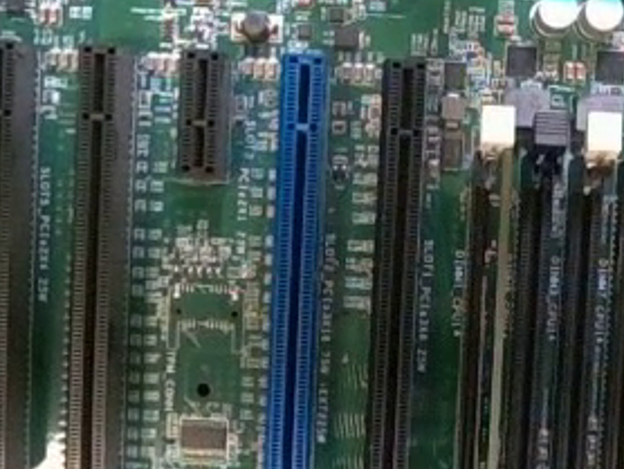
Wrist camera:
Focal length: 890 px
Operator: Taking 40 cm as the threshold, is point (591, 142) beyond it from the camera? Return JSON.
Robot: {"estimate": false}
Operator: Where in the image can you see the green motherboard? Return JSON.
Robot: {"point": [203, 407]}
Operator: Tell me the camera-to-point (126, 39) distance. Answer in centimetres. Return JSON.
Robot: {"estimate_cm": 19.1}
